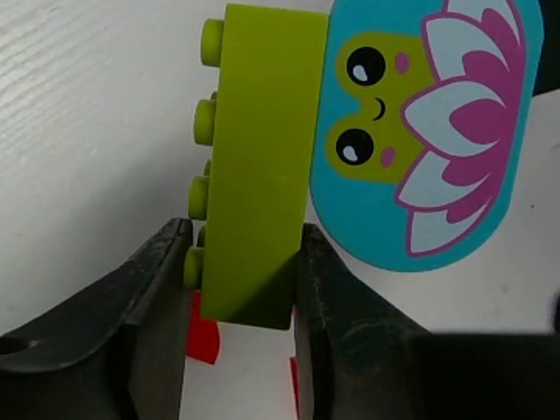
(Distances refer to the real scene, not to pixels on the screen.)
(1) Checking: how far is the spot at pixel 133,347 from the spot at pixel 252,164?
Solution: Around 4.9 cm, point to point.
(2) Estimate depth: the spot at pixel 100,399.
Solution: Roughly 6.6 cm from the viewpoint.
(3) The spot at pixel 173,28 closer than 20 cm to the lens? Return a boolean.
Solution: False
